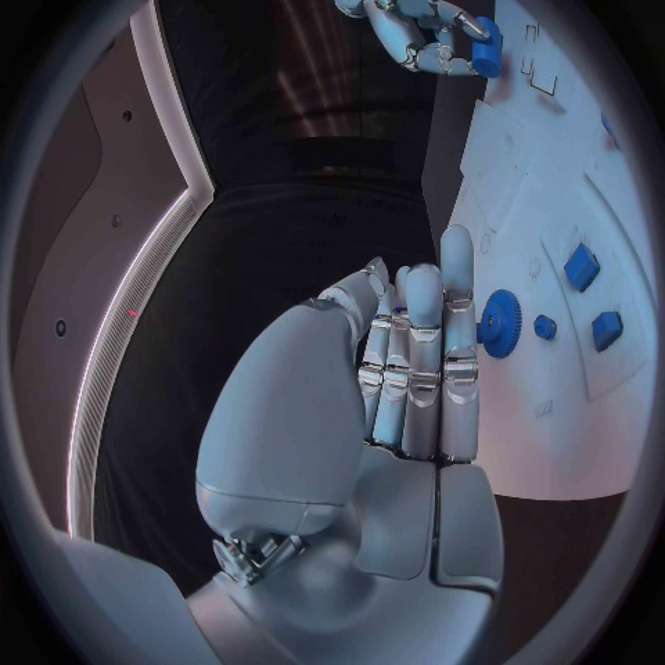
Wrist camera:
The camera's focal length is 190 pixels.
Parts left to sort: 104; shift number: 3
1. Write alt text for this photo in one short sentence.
A wrist-camera view of a robot hand beside a work surface with several small parts on it.
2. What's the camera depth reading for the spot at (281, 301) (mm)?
around 763 mm
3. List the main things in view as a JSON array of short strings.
["robot hand in the foreground", "second robot hand at the top", "toothed gear", "small round part", "two blocky parts", "pale work surface", "black fabric"]
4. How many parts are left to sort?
104 parts
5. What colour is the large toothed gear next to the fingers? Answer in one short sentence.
The large toothed gear is blue.
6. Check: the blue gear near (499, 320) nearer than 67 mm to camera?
no
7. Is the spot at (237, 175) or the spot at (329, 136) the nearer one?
the spot at (329, 136)
